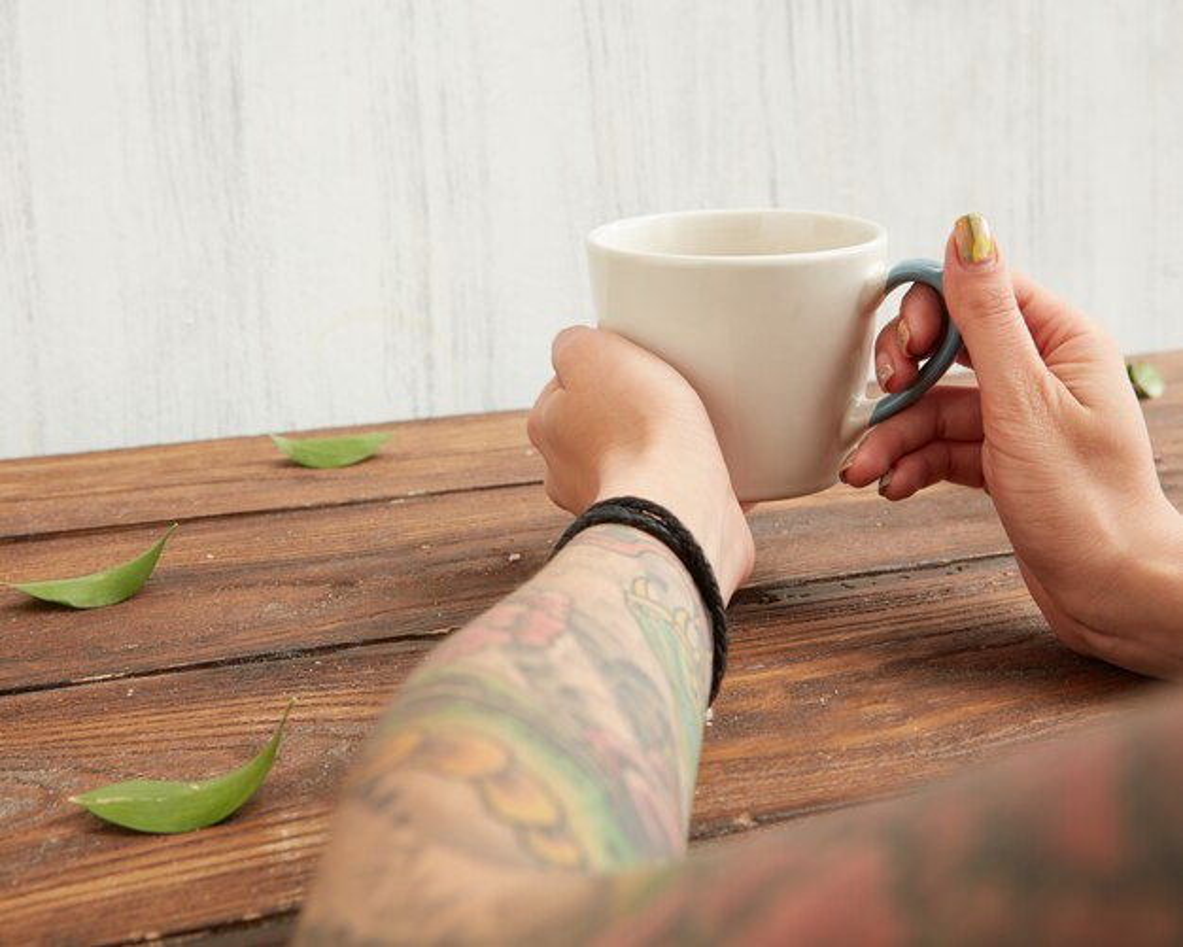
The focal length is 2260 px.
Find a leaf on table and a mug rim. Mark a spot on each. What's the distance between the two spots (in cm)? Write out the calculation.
Leaf on table: at (182, 796), depth ≈ 58.3 cm
Mug rim: at (736, 258), depth ≈ 66.2 cm
Offset in the image plane ≈ 20.8 cm
Depth offset = 66.2 - 58.3 = 7.9 cm
Total distance = sqrt(offset in the image plane^2 + depth offset^2) = sqrt(20.8^2 + 7.9^2) = 22.2 cm
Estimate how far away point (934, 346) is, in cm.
70.4
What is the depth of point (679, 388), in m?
0.68
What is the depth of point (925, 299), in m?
0.70
